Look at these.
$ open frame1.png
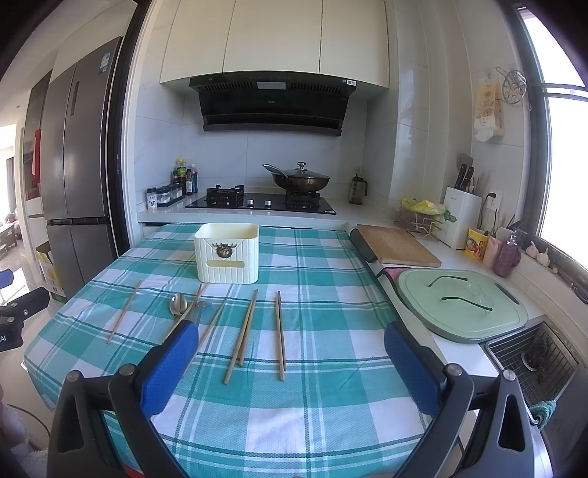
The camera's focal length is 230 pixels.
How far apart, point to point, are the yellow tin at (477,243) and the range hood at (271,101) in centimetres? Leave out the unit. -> 126.2
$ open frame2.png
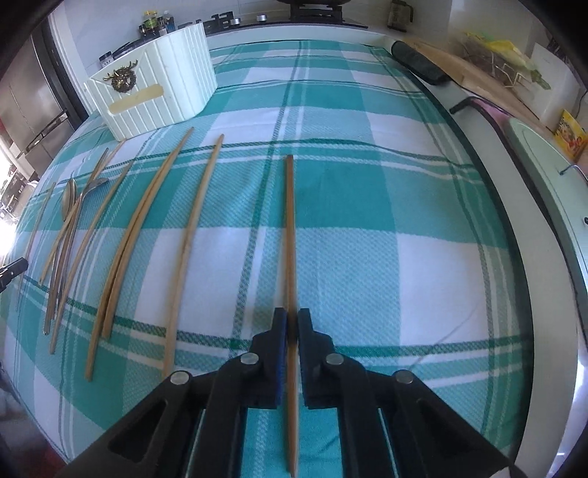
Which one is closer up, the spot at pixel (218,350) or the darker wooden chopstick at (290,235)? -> spot at pixel (218,350)
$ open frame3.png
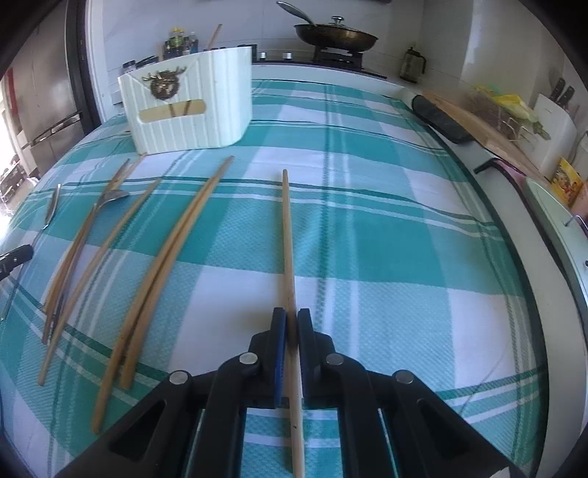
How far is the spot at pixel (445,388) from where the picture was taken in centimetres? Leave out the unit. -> 9.7
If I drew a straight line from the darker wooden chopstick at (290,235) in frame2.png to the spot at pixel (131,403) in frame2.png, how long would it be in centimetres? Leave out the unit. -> 16.4
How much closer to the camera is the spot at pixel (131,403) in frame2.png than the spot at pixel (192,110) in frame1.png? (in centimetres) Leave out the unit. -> 111.5
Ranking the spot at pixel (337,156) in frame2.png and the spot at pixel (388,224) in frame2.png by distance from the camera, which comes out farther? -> spot at pixel (337,156) in frame2.png
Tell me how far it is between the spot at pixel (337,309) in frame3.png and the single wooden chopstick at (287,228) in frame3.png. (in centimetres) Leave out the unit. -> 6.8
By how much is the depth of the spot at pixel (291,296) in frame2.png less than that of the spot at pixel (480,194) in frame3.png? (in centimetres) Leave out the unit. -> 8.7
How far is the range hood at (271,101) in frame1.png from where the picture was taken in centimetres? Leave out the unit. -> 108.2
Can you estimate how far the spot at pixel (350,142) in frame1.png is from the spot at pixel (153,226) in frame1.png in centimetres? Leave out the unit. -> 129.8
